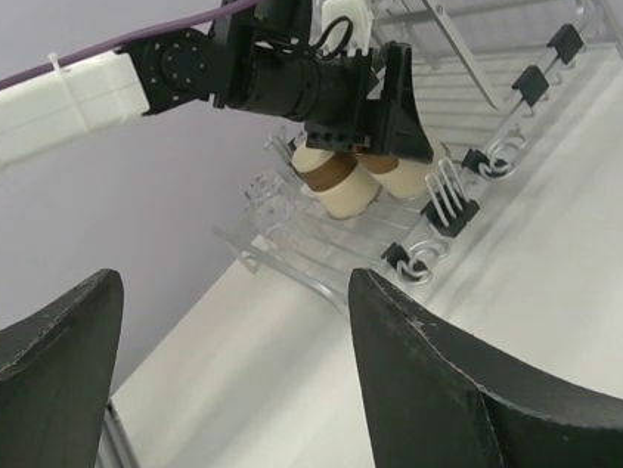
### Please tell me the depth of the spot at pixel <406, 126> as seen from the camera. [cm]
Estimated at 52.1cm.

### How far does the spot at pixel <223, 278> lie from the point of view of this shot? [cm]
The spot at pixel <223, 278> sits about 84.9cm away.

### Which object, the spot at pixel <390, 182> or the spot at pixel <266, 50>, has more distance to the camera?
Farther: the spot at pixel <390, 182>

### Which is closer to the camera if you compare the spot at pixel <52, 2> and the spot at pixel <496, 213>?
The spot at pixel <496, 213>, it seems.

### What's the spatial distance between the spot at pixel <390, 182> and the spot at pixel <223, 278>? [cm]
Somewhere around 34.5cm.

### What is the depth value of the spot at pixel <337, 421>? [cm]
Around 53.6cm.

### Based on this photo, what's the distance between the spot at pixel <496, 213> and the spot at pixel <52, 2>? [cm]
About 61.0cm, straight-line.

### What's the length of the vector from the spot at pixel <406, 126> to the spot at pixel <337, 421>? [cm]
Best guess: 27.2cm.

